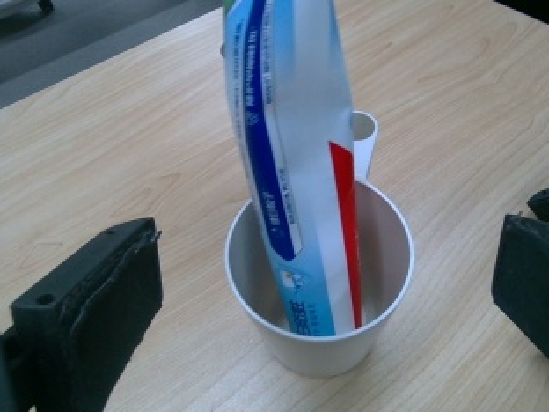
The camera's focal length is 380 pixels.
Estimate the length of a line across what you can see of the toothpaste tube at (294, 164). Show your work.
Physical size ~ 4.1 cm
Endpoints: (247, 173), (352, 155)
Size in the image = sqrt((352 - 247)**2 + (173 - 155)**2) = 107 px
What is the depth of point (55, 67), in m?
1.433
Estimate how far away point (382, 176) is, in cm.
29.0
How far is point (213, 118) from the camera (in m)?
0.341
